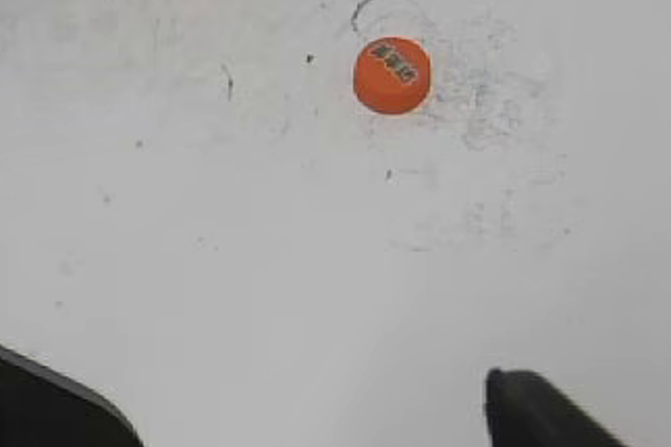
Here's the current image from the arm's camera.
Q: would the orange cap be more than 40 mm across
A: no
